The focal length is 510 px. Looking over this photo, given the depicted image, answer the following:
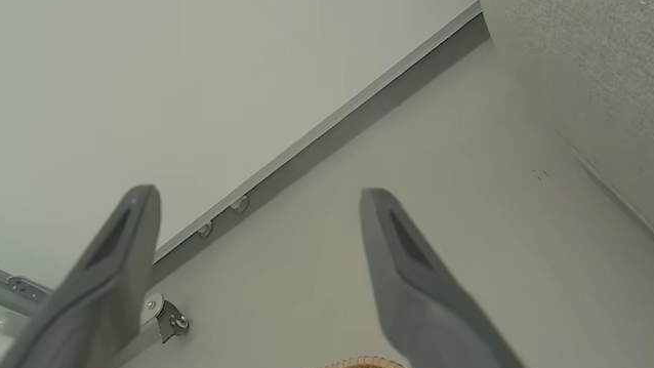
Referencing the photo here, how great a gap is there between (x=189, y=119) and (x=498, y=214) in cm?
44.7

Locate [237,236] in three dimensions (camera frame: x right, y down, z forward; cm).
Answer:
(-16.6, 9.7, 92.5)

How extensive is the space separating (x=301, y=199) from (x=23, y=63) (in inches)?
18.97

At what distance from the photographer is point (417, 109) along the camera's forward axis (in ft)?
2.666

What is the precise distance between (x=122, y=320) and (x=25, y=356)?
0.75 inches

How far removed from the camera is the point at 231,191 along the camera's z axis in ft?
2.834

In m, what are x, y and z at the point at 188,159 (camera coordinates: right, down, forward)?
(-0.226, -0.039, 0.800)

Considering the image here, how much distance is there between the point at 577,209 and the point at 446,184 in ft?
0.537

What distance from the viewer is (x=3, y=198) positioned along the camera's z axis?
0.764 m

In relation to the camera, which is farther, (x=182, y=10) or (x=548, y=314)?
(x=182, y=10)

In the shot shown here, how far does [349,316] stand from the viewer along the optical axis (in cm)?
68.5

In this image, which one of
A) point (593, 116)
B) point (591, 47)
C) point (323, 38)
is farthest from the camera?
point (323, 38)

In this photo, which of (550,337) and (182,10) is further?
(182,10)

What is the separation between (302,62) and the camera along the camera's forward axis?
0.737 m

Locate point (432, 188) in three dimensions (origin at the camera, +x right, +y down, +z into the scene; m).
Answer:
(0.138, 0.005, 0.713)

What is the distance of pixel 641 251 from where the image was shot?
52.6 cm

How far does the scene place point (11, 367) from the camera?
0.064 metres

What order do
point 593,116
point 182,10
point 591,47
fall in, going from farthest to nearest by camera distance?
1. point 182,10
2. point 593,116
3. point 591,47

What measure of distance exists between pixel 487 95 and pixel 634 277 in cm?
31.3

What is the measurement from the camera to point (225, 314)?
0.835 m

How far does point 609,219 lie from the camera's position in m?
0.559

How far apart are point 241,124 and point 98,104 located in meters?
0.218
